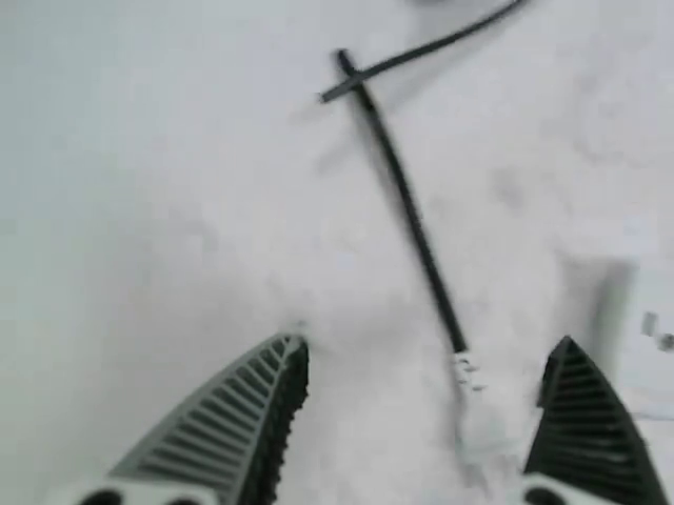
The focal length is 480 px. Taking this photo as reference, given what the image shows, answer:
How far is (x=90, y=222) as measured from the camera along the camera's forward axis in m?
0.206

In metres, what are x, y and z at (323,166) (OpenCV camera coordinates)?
(-0.001, -0.030, 0.181)

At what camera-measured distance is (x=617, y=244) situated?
159mm

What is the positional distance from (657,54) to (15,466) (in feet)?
1.021

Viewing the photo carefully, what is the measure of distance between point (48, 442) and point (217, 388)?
167mm

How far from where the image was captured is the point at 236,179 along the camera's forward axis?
0.622 ft

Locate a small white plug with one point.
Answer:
(476, 427)

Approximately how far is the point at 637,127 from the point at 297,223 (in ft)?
0.394

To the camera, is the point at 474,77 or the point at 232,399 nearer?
the point at 232,399

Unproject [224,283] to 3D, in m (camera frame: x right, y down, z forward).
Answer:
(-0.041, 0.015, 0.193)

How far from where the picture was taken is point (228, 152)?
0.190 m

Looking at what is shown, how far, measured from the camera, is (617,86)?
6.22 inches

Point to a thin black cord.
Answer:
(410, 209)

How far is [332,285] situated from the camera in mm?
183

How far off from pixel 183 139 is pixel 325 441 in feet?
0.435

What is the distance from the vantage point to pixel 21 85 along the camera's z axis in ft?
0.687

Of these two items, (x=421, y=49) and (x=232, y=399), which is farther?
(x=421, y=49)

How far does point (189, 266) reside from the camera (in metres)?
0.196
